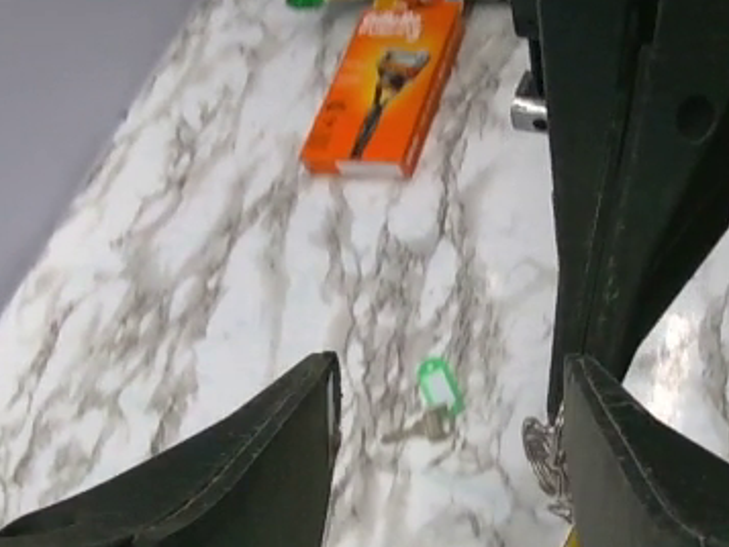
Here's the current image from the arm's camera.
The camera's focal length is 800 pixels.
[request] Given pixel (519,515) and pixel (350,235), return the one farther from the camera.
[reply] Pixel (350,235) is further away.
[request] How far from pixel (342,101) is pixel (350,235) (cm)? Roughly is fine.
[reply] Approximately 13 cm.
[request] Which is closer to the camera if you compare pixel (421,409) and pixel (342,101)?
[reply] Pixel (421,409) is in front.
